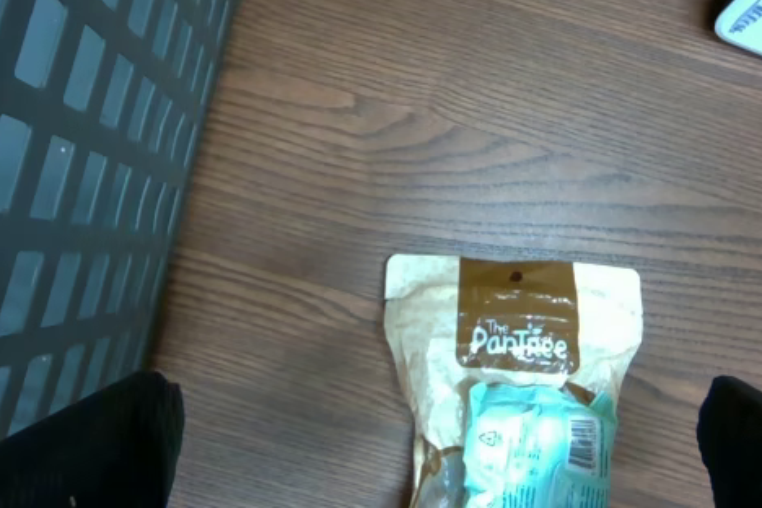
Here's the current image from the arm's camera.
Q: Would pulling the green packet at pixel <538, 442> to the left bring it closer to the centre of the photo?
A: yes
Q: Sweeping left in the camera image, does the gripper travel toward or away from the green packet at pixel <538, 442>?
A: away from
Q: Suppose the picture is shown in a mirror. Does the cream-and-brown snack bag at pixel <516, 329> then appear on the left?
A: yes
